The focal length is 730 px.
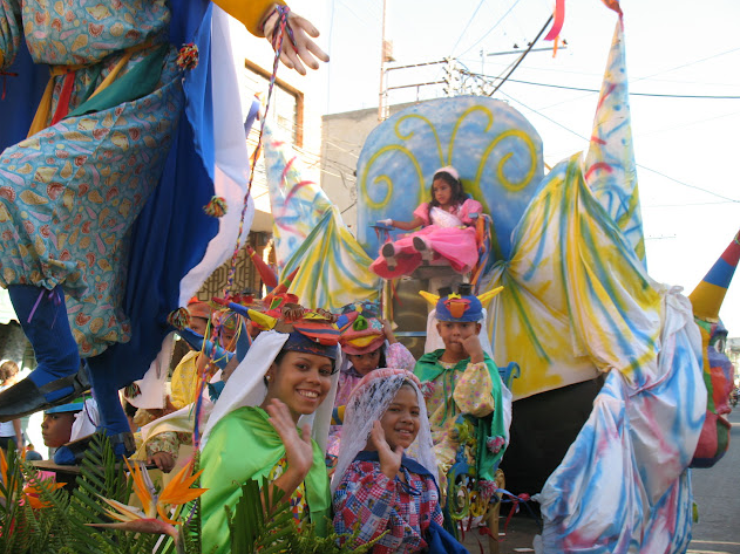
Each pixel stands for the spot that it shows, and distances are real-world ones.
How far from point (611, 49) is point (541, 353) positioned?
223 centimetres

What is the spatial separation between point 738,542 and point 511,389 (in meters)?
2.14

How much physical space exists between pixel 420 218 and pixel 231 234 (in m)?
2.65

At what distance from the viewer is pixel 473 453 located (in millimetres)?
4031

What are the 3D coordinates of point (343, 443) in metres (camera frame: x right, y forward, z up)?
(-0.09, 2.53, -0.57)

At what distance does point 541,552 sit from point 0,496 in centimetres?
282

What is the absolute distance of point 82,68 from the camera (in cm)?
239

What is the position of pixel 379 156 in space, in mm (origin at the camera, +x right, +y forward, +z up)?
(72, 5635, 927)

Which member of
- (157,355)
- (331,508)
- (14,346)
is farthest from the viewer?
(14,346)

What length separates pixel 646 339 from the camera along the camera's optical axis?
4379 millimetres

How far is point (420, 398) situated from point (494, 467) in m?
1.49

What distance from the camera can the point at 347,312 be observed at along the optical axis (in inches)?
172

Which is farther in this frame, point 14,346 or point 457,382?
point 14,346

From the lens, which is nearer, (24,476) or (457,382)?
(24,476)

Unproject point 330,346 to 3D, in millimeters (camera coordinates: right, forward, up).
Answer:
(-127, 2343, -221)

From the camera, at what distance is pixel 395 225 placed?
5.19 metres

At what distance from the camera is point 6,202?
1941 mm

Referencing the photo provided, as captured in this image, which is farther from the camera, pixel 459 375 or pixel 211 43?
pixel 459 375

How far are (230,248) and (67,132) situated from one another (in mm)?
688

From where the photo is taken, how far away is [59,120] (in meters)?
2.35

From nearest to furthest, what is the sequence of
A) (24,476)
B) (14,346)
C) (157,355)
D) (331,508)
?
1. (24,476)
2. (331,508)
3. (157,355)
4. (14,346)

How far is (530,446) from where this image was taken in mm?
4823

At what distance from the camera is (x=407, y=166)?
5482 millimetres
